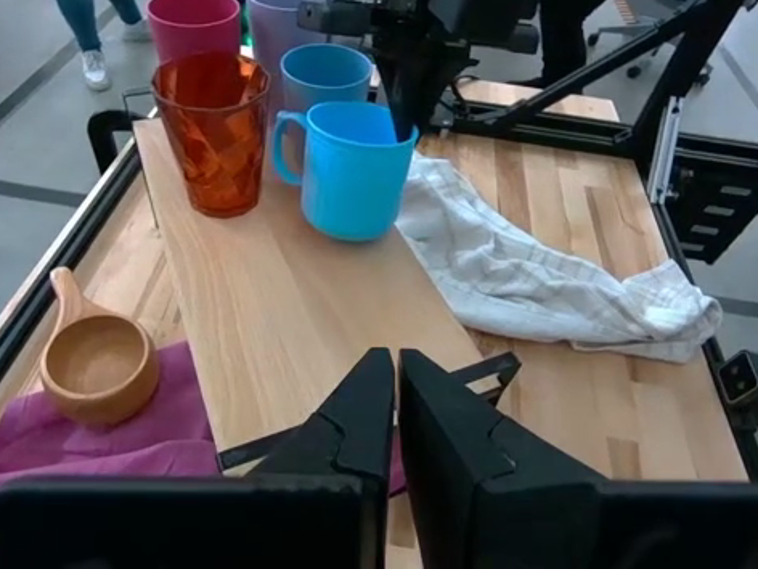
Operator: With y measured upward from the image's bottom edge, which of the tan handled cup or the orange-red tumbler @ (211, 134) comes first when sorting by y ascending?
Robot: the tan handled cup
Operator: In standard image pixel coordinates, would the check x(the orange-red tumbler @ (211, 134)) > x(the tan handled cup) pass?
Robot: yes
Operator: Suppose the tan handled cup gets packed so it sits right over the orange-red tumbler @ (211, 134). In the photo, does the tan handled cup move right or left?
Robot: right
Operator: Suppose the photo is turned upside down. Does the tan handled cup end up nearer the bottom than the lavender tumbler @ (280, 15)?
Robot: no
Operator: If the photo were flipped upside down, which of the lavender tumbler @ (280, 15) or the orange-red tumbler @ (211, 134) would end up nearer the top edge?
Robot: the orange-red tumbler
